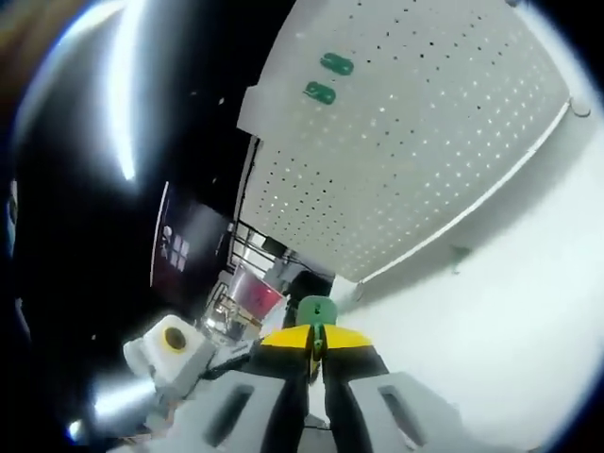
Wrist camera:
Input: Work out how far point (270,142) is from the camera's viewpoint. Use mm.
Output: Around 317 millimetres.
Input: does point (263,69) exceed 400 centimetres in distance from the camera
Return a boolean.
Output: false
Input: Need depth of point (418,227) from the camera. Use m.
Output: Close to 0.343 metres.
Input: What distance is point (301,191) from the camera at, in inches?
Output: About 14.8 inches from the camera.
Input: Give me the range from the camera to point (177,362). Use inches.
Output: 4.4 inches from the camera.
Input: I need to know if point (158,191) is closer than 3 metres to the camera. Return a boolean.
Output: true
